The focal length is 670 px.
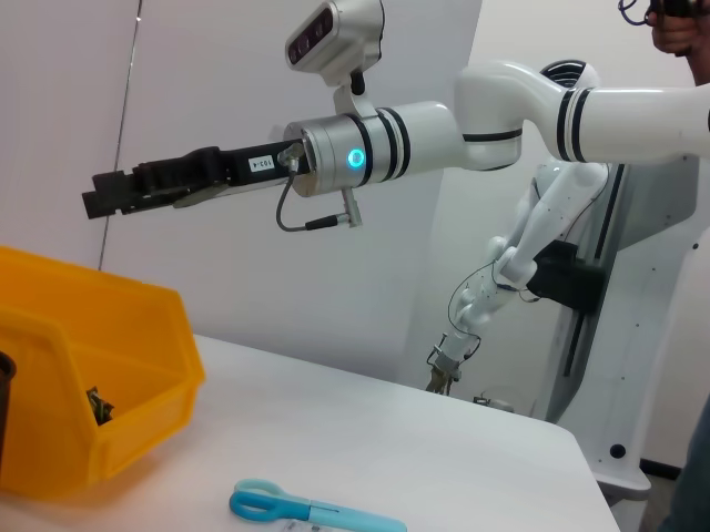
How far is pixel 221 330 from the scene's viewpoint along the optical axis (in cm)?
87.0

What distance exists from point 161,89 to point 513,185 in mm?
1669

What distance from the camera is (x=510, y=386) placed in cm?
242.5

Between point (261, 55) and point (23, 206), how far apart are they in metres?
0.324

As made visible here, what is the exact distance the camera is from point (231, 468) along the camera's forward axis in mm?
528

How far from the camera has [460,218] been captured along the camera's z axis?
7.595 ft

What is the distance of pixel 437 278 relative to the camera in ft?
7.691

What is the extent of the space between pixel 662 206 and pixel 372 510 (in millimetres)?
1539

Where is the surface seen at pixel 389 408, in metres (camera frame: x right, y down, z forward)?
(0.045, 0.151, 0.727)

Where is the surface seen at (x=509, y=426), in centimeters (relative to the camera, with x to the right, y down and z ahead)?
(17.9, 17.4, 75.0)

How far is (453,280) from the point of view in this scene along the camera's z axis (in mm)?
2347

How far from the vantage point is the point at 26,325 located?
1.308 ft

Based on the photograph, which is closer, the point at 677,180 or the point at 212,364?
the point at 212,364

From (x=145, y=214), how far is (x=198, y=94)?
16.3 cm

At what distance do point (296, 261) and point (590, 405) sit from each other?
4.311ft

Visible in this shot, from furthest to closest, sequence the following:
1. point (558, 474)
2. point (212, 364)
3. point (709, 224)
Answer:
1. point (709, 224)
2. point (212, 364)
3. point (558, 474)

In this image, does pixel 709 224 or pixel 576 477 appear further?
pixel 709 224

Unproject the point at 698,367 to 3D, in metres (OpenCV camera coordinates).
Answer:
(1.326, 0.375, 2.584)

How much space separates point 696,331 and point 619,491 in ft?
3.375

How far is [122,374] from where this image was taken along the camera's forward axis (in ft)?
1.744

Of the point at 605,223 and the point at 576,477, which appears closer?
the point at 576,477

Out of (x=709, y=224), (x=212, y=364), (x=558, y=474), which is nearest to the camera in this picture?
(x=558, y=474)

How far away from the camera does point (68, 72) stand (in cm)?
71.6
